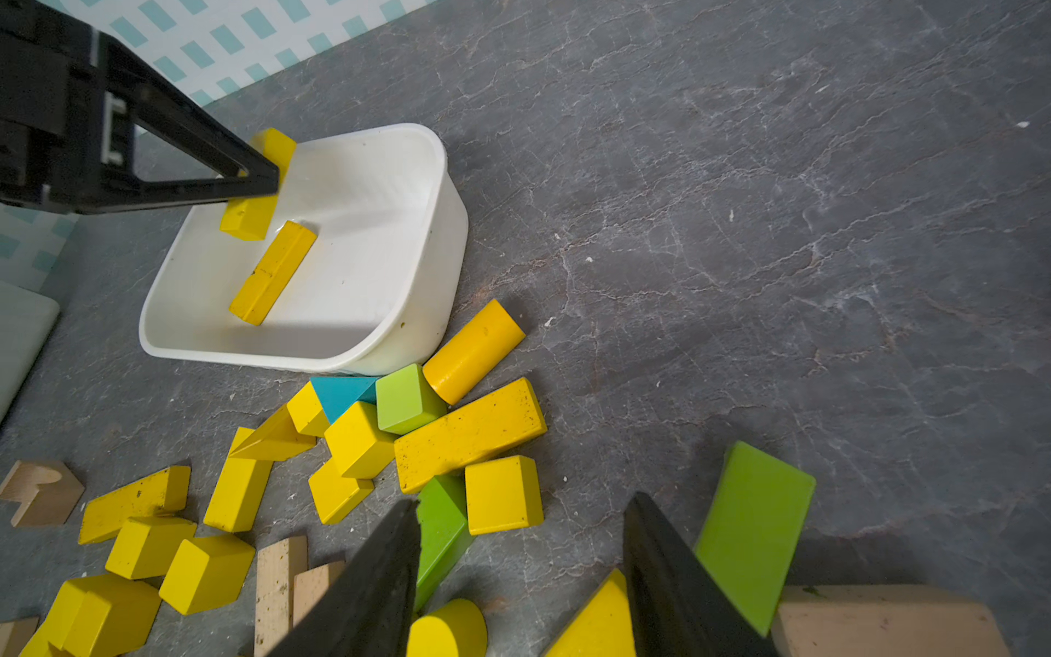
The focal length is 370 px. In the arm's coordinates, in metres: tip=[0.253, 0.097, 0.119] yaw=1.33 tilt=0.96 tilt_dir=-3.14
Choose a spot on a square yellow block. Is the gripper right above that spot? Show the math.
Square yellow block: pixel (505, 507)
Spot straight below the gripper: (589, 521)
Error right in the picture ≈ -0.035 m
Error up in the picture ≈ 0.006 m
Picture right, in the arm's axes = (cos(yaw), sin(yaw)) = (cos(1.33), sin(1.33)) = (0.238, 0.971)
Picture up, in the arm's axes = (-sin(yaw), cos(yaw)) = (-0.971, 0.238)
Move = error right · picture right + error up · picture up = -0.035 · (0.238, 0.971) + 0.006 · (-0.971, 0.238) = (-0.014, -0.033) m
Goal = tip + move = (0.253, 0.097) + (-0.014, -0.033) = (0.239, 0.064) m
Distance to move = √((-0.014)² + (-0.033)²) = 0.036 m
Lined up (within 0.02 m)? 0.036 ≥ 0.02, so no
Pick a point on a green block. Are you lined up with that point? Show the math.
Green block: pixel (757, 514)
Spot straight below the gripper: (589, 521)
Error right in the picture ≈ 0.070 m
Error up in the picture ≈ 0.004 m
Picture right, in the arm's axes = (cos(yaw), sin(yaw)) = (cos(1.33), sin(1.33)) = (0.238, 0.971)
Picture up, in the arm's axes = (-sin(yaw), cos(yaw)) = (-0.971, 0.238)
Move = error right · picture right + error up · picture up = 0.070 · (0.238, 0.971) + 0.004 · (-0.971, 0.238) = (0.013, 0.069) m
Goal = tip + move = (0.253, 0.097) + (0.013, 0.069) = (0.266, 0.166) m
Distance to move = √(0.013² + 0.069²) = 0.070 m
Lined up (within 0.02 m)? 0.070 ≥ 0.02, so no
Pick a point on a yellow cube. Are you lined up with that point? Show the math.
Yellow cube: pixel (148, 541)
Spot straight below the gripper: (589, 521)
Error right in the picture ≈ -0.288 m
Error up in the picture ≈ -0.014 m
Picture right, in the arm's axes = (cos(yaw), sin(yaw)) = (cos(1.33), sin(1.33)) = (0.238, 0.971)
Picture up, in the arm's axes = (-sin(yaw), cos(yaw)) = (-0.971, 0.238)
Move = error right · picture right + error up · picture up = -0.288 · (0.238, 0.971) + (-0.014) · (-0.971, 0.238) = (-0.055, -0.283) m
Goal = tip + move = (0.253, 0.097) + (-0.055, -0.283) = (0.198, -0.186) m
Distance to move = √((-0.055)² + (-0.283)²) = 0.288 m
Lined up (within 0.02 m)? 0.288 ≥ 0.02, so no
